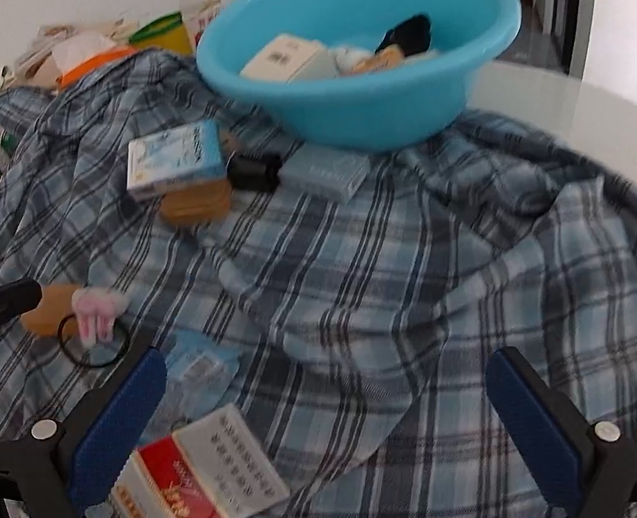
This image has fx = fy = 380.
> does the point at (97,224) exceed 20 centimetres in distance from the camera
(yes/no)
yes
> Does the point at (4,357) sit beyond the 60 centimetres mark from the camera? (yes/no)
no
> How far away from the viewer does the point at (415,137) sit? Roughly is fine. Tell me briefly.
About 31 centimetres from the camera.
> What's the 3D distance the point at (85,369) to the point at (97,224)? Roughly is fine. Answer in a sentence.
It's about 13 centimetres.
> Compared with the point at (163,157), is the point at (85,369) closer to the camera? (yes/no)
yes
